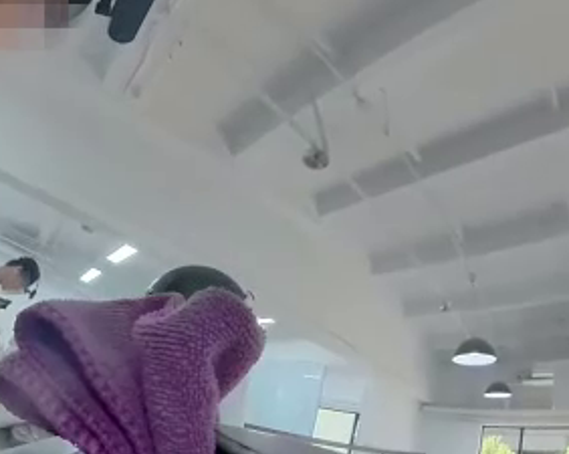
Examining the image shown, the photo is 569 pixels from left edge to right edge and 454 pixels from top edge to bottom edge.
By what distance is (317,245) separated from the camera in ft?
15.228

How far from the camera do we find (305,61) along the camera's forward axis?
278.9cm

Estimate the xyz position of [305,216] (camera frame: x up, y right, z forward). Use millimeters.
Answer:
(144, 303, 4492)

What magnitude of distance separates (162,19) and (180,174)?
1528 millimetres

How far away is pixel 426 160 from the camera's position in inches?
146.43

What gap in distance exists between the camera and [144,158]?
9.210ft

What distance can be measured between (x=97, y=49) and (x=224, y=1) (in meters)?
1.241

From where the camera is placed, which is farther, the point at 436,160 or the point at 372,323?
the point at 372,323

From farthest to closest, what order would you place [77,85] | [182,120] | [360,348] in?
[360,348] > [182,120] > [77,85]

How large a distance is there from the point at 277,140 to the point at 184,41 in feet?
4.878

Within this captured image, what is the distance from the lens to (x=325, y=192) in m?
4.428

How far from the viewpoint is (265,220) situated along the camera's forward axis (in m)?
3.939

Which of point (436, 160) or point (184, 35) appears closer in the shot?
point (184, 35)

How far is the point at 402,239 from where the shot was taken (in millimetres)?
4856

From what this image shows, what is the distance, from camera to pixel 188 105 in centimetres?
313.5

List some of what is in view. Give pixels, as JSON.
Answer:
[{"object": "dome", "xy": [198, 277]}, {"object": "cloth", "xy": [138, 434]}]

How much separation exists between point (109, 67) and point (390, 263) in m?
4.837

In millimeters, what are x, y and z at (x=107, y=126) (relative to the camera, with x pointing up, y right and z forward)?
(1054, -1619, 2539)
